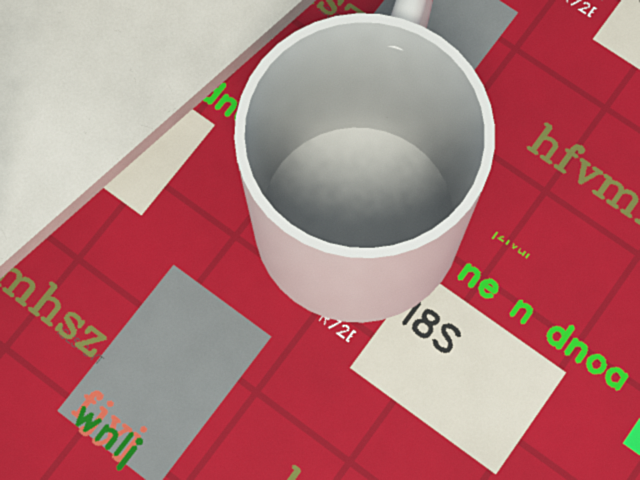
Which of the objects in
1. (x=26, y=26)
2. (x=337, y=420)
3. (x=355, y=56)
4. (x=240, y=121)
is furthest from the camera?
(x=26, y=26)

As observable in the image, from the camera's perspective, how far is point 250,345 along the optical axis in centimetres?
43.4

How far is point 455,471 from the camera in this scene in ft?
1.381

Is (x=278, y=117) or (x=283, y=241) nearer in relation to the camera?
(x=283, y=241)

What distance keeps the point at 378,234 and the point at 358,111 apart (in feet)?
0.153

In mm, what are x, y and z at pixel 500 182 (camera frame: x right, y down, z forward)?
(69, -22, 450)

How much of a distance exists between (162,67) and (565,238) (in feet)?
0.549

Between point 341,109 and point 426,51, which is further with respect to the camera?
point 341,109

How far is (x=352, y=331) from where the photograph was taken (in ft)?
1.426

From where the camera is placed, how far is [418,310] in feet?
1.432

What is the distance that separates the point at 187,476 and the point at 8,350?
3.22 inches

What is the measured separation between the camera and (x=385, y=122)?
442 millimetres

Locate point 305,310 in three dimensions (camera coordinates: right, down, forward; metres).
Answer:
(-0.005, 0.026, 0.437)

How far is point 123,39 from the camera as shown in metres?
0.456

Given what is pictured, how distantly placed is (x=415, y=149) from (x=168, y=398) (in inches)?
5.20

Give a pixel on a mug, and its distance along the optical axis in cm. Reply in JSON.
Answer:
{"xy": [363, 160], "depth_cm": 44.8}

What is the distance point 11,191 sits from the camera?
1.443 ft

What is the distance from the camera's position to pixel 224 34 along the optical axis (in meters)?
0.456
